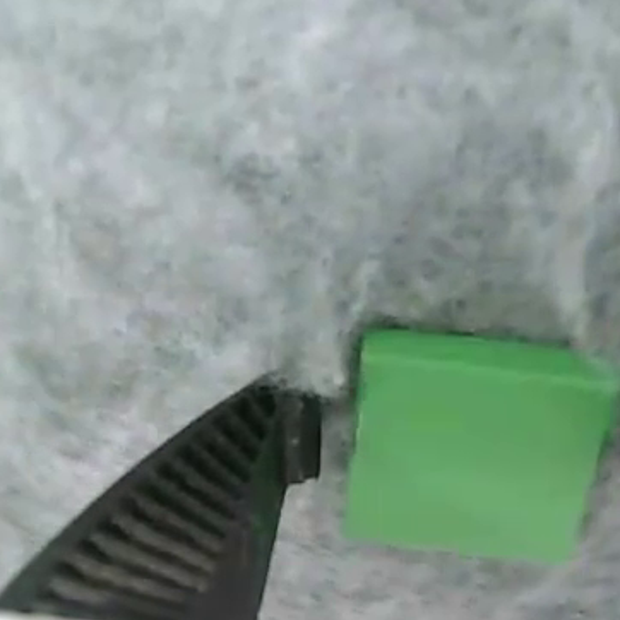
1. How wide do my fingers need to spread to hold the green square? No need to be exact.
~3 centimeters
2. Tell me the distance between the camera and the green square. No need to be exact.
~11 centimeters
